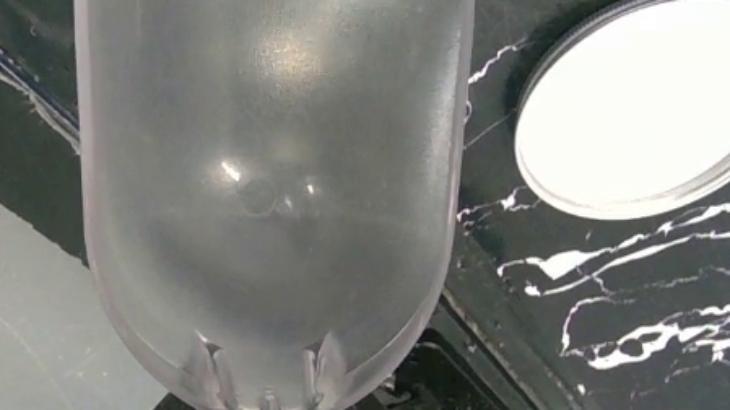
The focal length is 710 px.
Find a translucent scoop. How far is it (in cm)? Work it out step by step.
Position in the image: (272, 12)
Edge pixels: (99, 289), (438, 289)
Span in pixels = 438 - 99 = 339 px
Real span: about 5.9 cm
Depth = focal length * real span / span in pixels = 710 * 5.9 / 339 = 12.4 cm
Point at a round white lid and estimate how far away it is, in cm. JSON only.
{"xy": [660, 95], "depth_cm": 22.8}
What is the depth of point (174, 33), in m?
0.114
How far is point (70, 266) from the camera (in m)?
0.319
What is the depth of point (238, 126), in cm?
11.5
